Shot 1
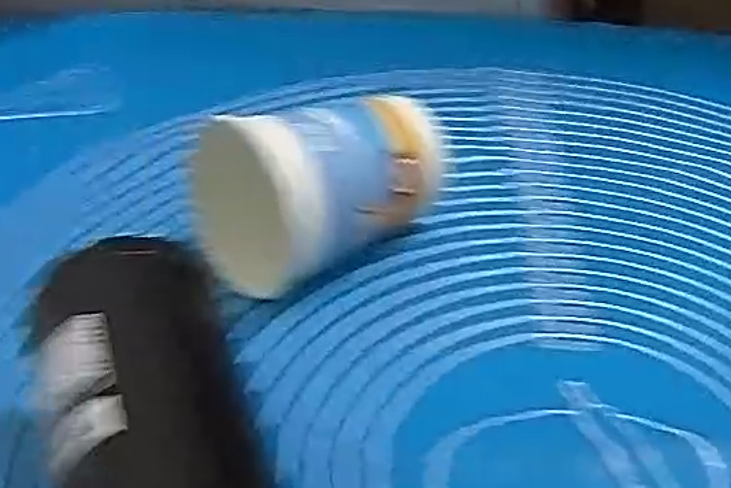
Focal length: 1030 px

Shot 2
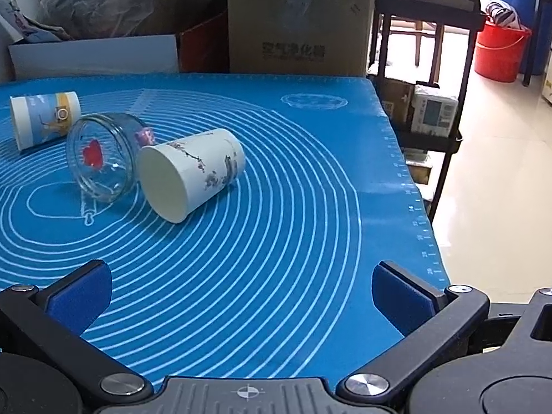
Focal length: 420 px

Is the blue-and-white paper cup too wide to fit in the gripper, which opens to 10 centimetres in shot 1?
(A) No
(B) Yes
A
